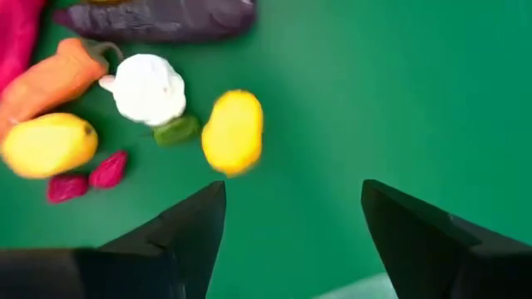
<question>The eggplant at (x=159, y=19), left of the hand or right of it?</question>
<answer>left</answer>
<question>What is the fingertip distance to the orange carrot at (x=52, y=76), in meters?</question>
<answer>0.213 m</answer>
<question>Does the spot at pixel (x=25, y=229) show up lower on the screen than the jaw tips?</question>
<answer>yes</answer>
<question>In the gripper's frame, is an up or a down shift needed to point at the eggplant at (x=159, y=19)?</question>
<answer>up</answer>
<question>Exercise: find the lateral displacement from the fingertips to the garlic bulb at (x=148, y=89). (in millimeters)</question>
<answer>left: 100 mm</answer>
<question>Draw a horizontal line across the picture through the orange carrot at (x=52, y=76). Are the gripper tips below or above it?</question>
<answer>below</answer>
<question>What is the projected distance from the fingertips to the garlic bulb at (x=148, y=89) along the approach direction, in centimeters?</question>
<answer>11.1 cm</answer>
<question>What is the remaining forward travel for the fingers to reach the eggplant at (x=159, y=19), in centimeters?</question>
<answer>12.4 cm</answer>
